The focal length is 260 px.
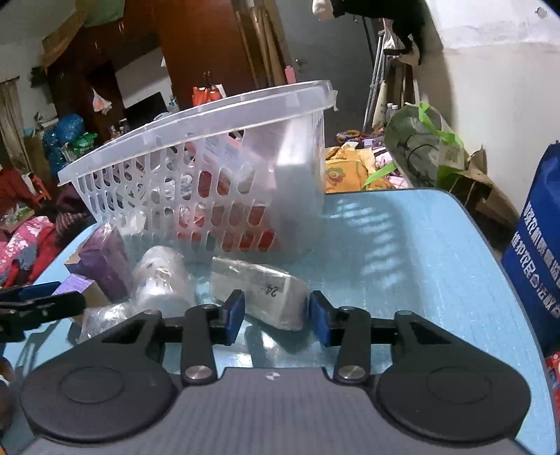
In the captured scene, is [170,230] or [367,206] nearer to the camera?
[170,230]

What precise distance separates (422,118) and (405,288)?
0.52 m

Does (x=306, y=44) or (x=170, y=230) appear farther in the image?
(x=306, y=44)

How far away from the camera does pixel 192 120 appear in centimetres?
13.9

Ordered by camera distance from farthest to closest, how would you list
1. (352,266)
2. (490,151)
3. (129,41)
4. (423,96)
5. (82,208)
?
1. (129,41)
2. (423,96)
3. (82,208)
4. (490,151)
5. (352,266)

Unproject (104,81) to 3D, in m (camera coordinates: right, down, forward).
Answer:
(-2.110, -1.872, 2.251)

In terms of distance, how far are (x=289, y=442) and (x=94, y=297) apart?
216mm

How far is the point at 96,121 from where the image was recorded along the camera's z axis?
2.30 m

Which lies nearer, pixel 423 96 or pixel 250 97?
pixel 250 97

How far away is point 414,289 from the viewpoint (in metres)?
0.16

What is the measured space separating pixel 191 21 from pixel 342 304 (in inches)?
100.81

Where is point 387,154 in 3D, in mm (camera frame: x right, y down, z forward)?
(375, -274, 808)

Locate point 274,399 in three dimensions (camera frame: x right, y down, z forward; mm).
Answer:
(-1, 36, 49)

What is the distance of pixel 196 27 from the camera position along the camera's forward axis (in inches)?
66.12

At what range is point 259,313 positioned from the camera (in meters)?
0.13

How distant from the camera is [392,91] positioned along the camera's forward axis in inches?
50.59

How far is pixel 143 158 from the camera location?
0.17 m

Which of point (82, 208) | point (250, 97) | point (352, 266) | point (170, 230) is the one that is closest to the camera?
point (352, 266)

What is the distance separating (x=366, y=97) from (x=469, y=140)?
174.7cm

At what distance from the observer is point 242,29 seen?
1716mm

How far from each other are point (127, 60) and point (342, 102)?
2469 mm

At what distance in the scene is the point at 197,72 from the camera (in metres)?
1.94

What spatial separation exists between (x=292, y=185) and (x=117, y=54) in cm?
302.1
